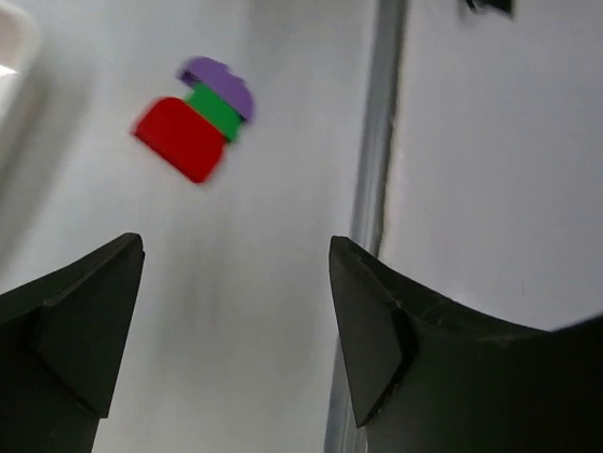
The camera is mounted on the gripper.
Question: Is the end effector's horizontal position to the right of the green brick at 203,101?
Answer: yes

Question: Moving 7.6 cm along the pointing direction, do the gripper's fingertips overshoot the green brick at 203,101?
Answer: no

